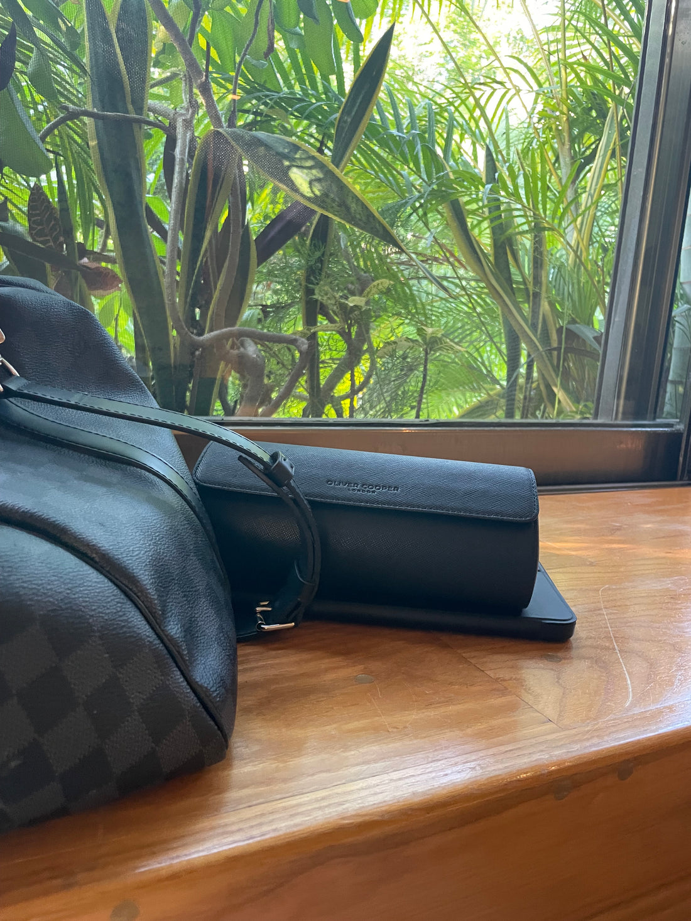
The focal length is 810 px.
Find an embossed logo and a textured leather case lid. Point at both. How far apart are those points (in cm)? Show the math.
Embossed logo: at (363, 486), depth ≈ 39.6 cm
Textured leather case lid: at (388, 481), depth ≈ 40.2 cm
Offset across the image ≈ 1.3 cm
Depth offset = 40.2 - 39.6 = 0.6 cm
Total distance = √(offset across the image² + depth offset²) = √(1.3² + 0.6²) = 1.4 cm
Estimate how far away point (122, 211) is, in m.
0.587
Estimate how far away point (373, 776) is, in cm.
30.6
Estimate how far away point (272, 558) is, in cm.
39.1
